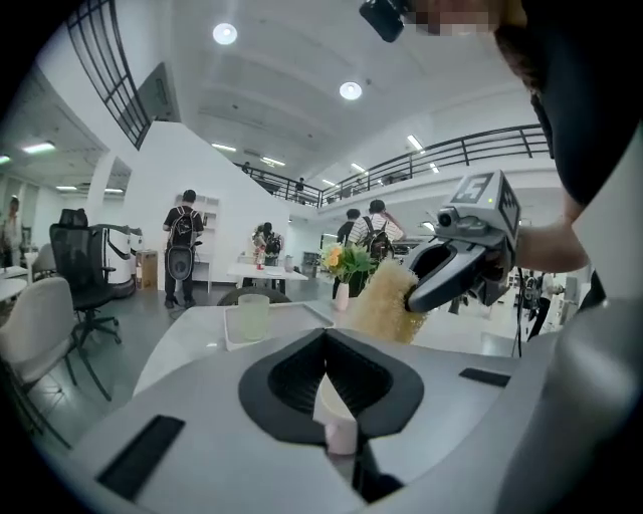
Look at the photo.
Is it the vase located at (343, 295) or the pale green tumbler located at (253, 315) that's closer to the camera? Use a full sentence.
Depth-wise, of the vase located at (343, 295) and the pale green tumbler located at (253, 315), the nearer is the pale green tumbler.
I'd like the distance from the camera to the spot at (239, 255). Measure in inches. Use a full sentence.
From where the picture was taken, the spot at (239, 255) is about 121.0 inches away.
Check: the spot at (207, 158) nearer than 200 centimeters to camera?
Nope
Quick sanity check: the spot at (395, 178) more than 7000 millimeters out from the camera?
Nope
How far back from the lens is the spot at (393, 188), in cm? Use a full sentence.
The spot at (393, 188) has a depth from the camera of 311.6 centimeters.
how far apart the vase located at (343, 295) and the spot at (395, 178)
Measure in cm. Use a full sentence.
distance from the vase located at (343, 295) to the spot at (395, 178) is roughly 396.1 centimeters
